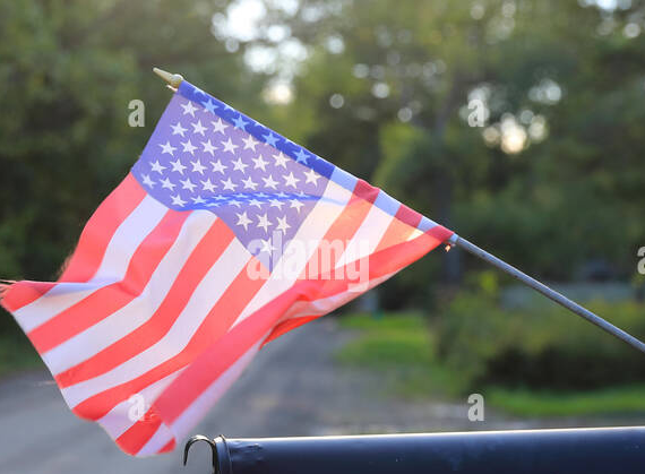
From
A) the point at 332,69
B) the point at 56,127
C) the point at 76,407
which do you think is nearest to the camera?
the point at 76,407

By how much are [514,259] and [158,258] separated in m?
47.2

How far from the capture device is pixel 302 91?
49274 mm

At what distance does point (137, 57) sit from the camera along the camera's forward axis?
3331cm

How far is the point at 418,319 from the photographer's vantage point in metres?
56.8

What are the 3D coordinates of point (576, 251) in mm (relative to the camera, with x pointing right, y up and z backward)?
(10540, -633, -49388)

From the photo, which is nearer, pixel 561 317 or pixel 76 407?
pixel 76 407

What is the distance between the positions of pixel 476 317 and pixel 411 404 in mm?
6281

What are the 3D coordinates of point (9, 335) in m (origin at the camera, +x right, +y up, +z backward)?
(-9.08, -2.86, -34.18)

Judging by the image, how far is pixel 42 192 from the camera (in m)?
32.2

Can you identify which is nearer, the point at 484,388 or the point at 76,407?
the point at 76,407

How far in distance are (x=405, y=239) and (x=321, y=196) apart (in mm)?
225

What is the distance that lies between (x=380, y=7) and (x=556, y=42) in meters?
6.12

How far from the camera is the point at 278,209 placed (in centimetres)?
283

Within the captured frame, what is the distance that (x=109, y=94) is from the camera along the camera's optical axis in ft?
95.5

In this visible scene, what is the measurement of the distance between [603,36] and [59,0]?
16.0 metres

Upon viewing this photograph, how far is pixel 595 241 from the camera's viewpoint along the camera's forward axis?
1823 inches

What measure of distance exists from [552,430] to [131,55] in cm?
3081

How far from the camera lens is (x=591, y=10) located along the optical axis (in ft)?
73.0

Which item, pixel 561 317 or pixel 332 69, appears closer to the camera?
pixel 561 317

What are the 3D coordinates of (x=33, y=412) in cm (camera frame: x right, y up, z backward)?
(-506, -307, -2052)

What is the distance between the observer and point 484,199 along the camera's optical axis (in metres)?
52.0

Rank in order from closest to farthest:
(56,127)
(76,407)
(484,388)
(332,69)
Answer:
(76,407), (484,388), (56,127), (332,69)
